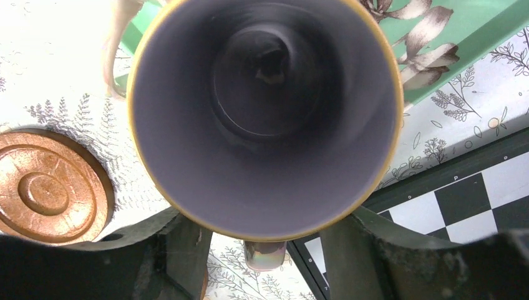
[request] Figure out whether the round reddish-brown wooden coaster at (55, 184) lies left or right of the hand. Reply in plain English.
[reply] Pretty sure it's left.
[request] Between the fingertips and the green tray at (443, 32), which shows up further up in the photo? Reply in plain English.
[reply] The green tray at (443, 32) is further up in the photo.
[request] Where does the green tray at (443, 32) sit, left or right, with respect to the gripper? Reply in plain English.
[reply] Right!
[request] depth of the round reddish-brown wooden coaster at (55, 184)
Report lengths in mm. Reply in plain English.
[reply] 222 mm.
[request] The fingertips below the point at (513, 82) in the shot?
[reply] Yes.
